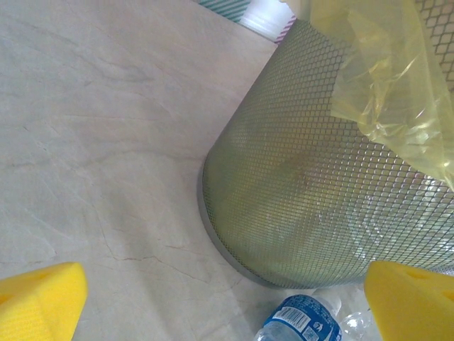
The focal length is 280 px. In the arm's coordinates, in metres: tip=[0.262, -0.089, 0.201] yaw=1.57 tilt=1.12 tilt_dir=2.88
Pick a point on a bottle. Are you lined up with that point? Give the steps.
Bottle: at (303, 317)
Going straight down, the gripper lands at: (119, 325)
Gap right in the image ≈ 0.148 m
Gap up in the image ≈ 0.007 m
Image right, in the arm's axes = (cos(yaw), sin(yaw)) = (cos(1.57), sin(1.57)) = (0.001, 1.000)
Image up, in the arm's axes = (-sin(yaw), cos(yaw)) = (-1.000, 0.001)
Move = gap right × image right + gap up × image up = 0.148 × (0.001, 1.000) + 0.007 × (-1.000, 0.001) = (-0.007, 0.148) m
New position = tip + move = (0.262, -0.089) + (-0.007, 0.148) = (0.255, 0.059) m
Length of the move = √((-0.007)² + 0.148²) = 0.148 m
Lined up (within 0.02 m)? 0.148 ≥ 0.02, so no
